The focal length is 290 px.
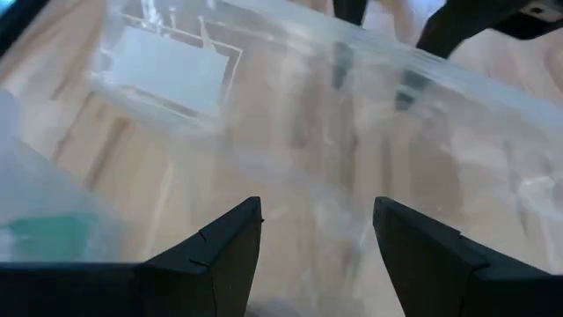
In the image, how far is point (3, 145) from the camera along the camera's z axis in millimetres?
135

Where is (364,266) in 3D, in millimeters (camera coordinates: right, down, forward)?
(66, 86, 232)

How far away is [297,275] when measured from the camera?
23.0 centimetres

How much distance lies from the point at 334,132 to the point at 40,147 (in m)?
0.31

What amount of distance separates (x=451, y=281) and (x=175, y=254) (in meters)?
0.06

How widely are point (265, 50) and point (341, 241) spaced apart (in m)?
0.25

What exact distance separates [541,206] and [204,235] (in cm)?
30.6

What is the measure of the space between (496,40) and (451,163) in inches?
7.86

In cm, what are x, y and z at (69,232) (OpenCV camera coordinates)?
(-15.5, 5.2, 20.4)

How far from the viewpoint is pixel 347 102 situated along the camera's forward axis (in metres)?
0.31

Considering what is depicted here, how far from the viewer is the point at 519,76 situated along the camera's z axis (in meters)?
0.32

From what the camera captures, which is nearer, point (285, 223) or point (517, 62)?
point (285, 223)

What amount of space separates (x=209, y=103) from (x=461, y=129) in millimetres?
270

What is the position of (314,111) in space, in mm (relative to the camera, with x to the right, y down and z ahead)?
(33, -54, 310)

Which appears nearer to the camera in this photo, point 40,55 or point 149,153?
point 149,153

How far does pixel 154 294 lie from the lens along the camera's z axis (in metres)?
0.04

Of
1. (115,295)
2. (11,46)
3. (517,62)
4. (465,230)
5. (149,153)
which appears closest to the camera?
(115,295)

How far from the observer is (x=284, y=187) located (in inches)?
10.54

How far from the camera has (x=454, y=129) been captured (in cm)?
29.1

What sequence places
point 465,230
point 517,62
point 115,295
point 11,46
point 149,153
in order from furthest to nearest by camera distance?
point 11,46, point 517,62, point 149,153, point 465,230, point 115,295

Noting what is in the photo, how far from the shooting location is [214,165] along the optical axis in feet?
0.92

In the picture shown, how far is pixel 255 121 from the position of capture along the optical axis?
30.6 cm

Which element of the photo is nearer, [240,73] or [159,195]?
[159,195]
